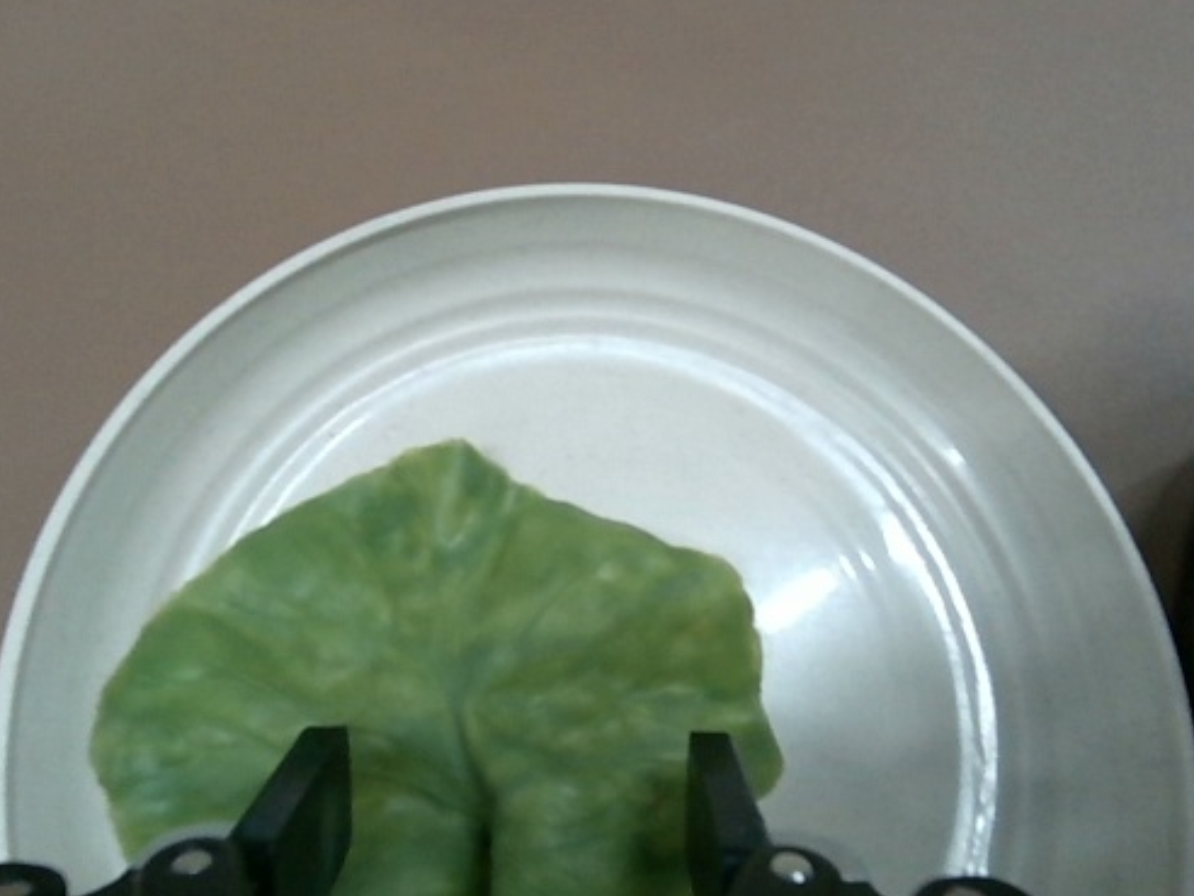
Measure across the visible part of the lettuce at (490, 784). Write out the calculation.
Real size ≈ 9.6 cm
Edges: (157, 615), (685, 883)
Size in the image = √((685 - 157)² + (883 - 615)²) = 592 px
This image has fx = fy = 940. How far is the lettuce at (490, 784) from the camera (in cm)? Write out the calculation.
Distance from the camera = focal length × real size / size in the image = 940 × 9.6 / 592 = 15.2 cm
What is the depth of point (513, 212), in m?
0.20
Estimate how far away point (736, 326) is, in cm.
20.1
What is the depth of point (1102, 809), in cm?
16.0
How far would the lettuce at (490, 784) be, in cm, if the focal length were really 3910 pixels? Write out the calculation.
Distance from the camera = focal length × real size / size in the image = 3910 × 9.6 / 592 = 63.4 cm
